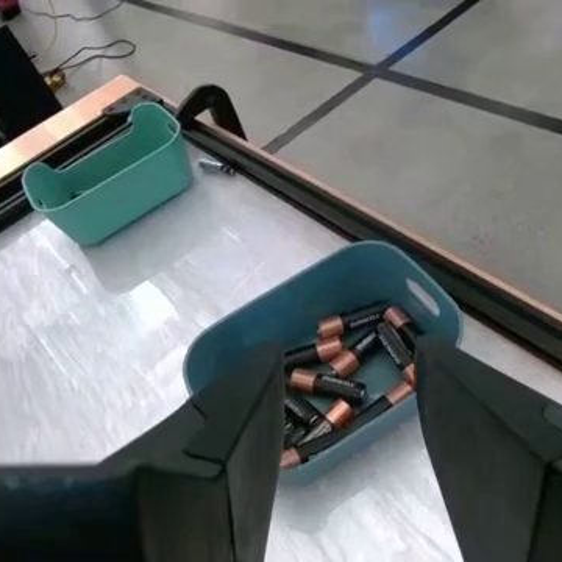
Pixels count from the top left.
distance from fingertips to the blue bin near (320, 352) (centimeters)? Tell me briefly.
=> The fingertips are 22.9 cm from the blue bin near (320, 352).
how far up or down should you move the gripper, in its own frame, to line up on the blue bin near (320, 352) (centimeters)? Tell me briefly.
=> It's 10.8 cm down in the gripper's frame.
